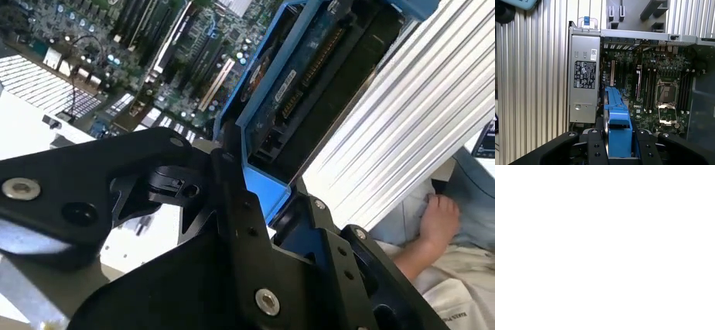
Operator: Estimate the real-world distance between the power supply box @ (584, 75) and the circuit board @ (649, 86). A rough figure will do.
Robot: I get 25 cm.
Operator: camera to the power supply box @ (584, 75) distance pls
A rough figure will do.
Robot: Roughly 32 cm.
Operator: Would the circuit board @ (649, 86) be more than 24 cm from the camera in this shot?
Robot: yes
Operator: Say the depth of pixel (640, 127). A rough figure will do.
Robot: Close to 49 cm.
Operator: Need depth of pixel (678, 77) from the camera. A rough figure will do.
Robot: Estimated at 47 cm.
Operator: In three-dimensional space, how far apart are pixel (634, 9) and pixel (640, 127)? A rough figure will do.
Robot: Close to 42 cm.
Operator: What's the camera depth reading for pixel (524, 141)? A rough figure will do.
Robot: The depth is 51 cm.
